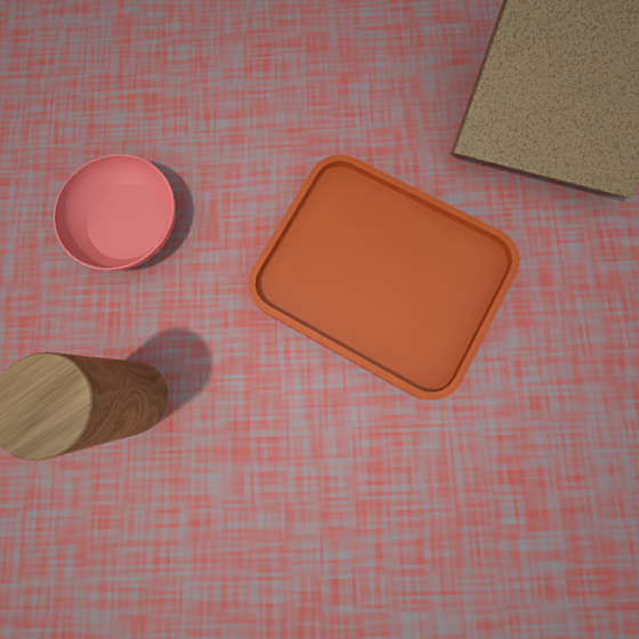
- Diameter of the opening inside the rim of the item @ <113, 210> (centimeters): 7.9
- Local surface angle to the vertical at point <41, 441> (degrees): 90
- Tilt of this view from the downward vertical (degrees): 9
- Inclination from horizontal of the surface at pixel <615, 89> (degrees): 32
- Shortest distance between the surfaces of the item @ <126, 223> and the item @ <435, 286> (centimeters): 5.9
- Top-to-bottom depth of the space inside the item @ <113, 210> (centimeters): 1.6
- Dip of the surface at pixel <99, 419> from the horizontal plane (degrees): 90
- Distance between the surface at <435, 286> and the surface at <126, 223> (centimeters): 21.9
